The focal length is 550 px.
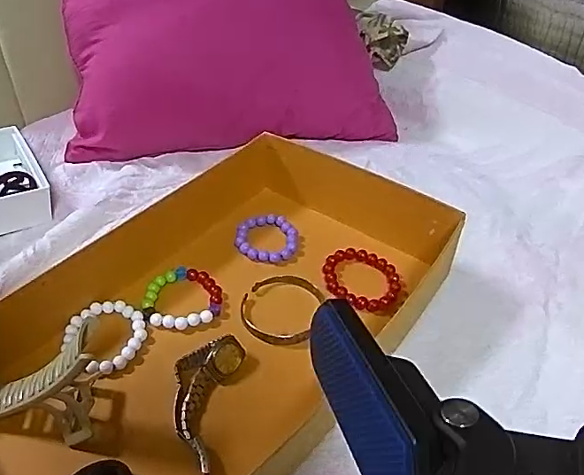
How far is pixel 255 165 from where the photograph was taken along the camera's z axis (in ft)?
1.613

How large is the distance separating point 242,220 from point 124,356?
17.3 cm

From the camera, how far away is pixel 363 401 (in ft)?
0.358

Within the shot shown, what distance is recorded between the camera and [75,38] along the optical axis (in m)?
0.521

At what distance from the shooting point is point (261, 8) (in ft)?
1.852

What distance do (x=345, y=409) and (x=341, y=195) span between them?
365 millimetres

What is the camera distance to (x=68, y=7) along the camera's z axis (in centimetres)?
52.0

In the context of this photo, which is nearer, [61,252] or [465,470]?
[465,470]

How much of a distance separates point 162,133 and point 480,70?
0.468 metres

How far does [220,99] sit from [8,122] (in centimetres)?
24.4

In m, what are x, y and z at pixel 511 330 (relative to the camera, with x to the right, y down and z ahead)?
(0.183, 0.079, 0.417)

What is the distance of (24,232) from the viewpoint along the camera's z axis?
0.452 meters

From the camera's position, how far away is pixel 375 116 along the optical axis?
656 millimetres

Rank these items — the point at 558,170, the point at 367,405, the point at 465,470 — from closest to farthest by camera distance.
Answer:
the point at 465,470 < the point at 367,405 < the point at 558,170

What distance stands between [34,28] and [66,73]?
0.221ft

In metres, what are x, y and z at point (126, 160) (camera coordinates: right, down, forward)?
(-0.175, -0.080, 0.553)

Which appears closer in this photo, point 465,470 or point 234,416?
point 465,470

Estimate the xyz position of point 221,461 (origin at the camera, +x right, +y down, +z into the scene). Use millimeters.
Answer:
(-36, 137, 311)

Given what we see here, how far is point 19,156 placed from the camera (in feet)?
1.691

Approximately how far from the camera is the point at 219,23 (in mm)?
537

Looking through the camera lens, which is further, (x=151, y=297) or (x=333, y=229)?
(x=333, y=229)

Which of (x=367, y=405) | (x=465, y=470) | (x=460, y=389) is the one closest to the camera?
(x=465, y=470)

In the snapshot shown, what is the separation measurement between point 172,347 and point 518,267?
31.3 centimetres
